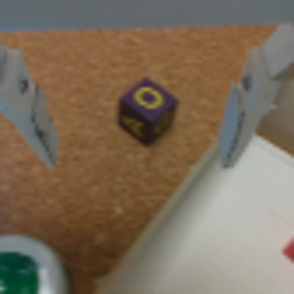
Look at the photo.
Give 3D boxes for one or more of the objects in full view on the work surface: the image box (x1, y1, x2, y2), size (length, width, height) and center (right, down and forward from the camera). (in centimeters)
1. purple letter cube: [119, 77, 178, 144]; [3.7, 3.4, 3.6]; [0.0, -2.7, 30.9] cm

